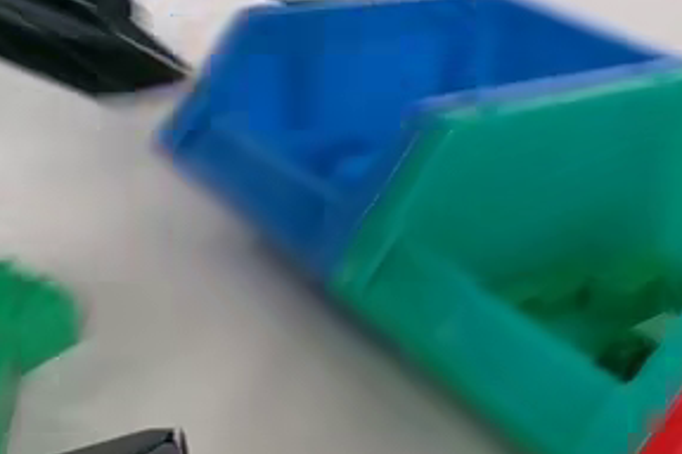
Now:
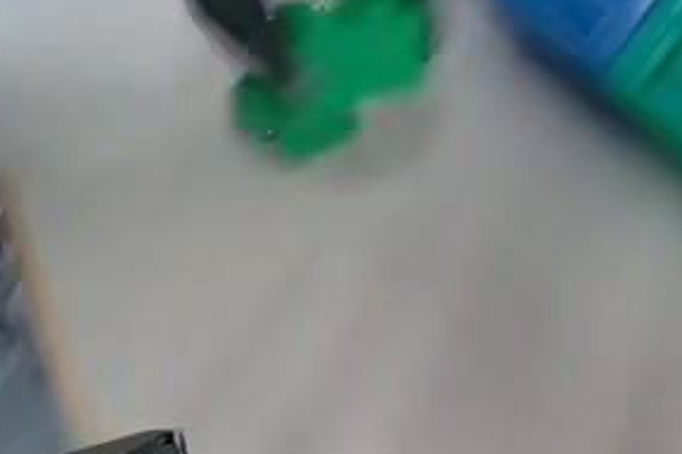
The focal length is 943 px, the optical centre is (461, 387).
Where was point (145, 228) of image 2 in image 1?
out of view
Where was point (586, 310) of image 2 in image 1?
out of view
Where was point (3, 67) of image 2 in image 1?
out of view
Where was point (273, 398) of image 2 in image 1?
out of view
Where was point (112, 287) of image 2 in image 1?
out of view
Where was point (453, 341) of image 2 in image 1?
out of view
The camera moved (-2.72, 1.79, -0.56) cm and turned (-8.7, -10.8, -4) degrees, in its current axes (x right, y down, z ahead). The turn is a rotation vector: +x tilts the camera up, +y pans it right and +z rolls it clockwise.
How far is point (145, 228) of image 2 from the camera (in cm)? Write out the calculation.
Same point in image 1: out of view, so can't triangulate
Depth by eye ≈ 28.9 cm
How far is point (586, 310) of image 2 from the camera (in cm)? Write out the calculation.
Same point in image 1: out of view, so can't triangulate
Depth by eye ≈ 26.8 cm
